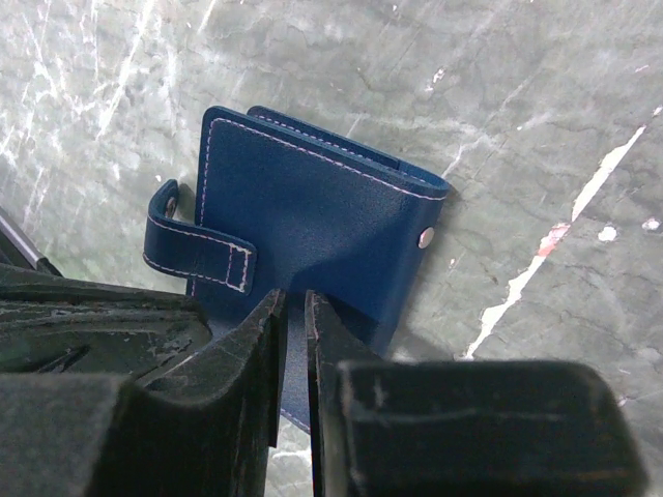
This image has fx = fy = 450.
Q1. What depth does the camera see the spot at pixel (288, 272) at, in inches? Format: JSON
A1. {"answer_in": 5.9}

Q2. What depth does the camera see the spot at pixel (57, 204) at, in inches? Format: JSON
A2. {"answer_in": 10.5}

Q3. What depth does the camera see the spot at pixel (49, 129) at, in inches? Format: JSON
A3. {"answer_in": 9.8}

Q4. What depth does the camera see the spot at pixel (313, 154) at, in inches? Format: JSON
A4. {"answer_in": 5.1}

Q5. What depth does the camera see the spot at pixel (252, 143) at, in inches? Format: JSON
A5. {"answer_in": 5.4}

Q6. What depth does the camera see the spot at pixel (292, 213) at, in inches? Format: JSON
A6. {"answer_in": 5.5}

